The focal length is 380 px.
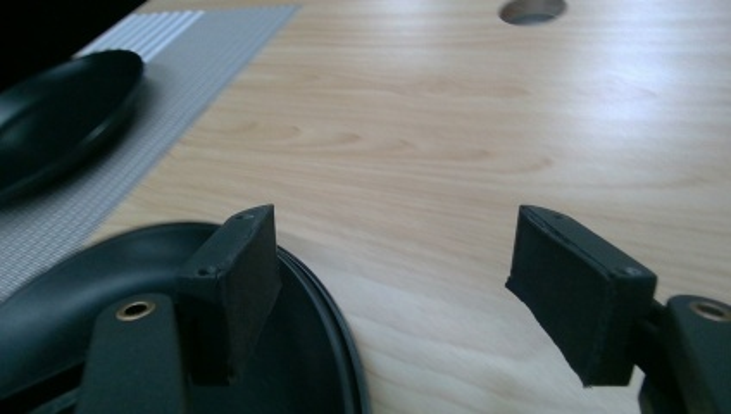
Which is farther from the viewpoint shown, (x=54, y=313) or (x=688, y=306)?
(x=54, y=313)

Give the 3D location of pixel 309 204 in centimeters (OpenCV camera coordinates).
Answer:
(-3.3, -0.1, 22.6)

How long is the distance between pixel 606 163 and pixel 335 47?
24.0 centimetres

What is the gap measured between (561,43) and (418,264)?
19.5 centimetres

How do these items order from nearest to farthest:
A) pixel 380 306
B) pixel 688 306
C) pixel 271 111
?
pixel 688 306 → pixel 380 306 → pixel 271 111

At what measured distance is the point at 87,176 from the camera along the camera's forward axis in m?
0.306

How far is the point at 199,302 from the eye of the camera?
6.7 centimetres

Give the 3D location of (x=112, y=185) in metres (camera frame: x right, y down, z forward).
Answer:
(-0.196, -0.016, 0.290)

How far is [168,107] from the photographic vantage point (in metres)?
0.343

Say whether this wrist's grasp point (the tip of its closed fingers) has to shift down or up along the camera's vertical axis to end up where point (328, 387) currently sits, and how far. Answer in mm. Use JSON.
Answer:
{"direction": "down", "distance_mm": 55}

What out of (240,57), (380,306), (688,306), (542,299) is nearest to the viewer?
(688,306)

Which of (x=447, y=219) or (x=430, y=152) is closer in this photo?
(x=447, y=219)

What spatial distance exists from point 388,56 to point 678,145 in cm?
20.3

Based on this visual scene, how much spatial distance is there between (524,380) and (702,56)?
0.728 feet

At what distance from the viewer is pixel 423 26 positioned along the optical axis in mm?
319

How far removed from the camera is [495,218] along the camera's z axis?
189 millimetres

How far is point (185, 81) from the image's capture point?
36.6cm

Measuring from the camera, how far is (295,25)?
38.3cm

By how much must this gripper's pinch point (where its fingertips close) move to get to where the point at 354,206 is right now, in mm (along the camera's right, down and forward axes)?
(-15, -7, 105)

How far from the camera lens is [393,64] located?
29.5 centimetres

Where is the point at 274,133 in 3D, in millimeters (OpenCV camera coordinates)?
(-67, -54, 278)

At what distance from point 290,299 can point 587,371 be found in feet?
0.352

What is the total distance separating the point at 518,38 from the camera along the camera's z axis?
27.5 cm

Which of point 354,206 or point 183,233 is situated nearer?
point 183,233

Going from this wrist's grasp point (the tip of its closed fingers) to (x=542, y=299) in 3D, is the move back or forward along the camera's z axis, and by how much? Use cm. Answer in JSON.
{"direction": "back", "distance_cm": 2.8}

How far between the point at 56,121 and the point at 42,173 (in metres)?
0.135

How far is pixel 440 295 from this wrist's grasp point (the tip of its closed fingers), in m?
0.073
